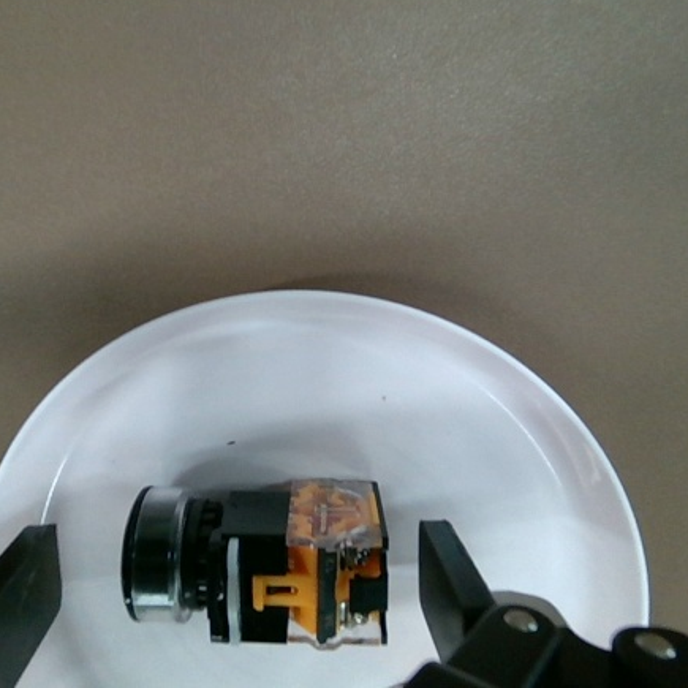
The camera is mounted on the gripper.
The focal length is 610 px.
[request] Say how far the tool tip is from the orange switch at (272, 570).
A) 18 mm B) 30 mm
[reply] A
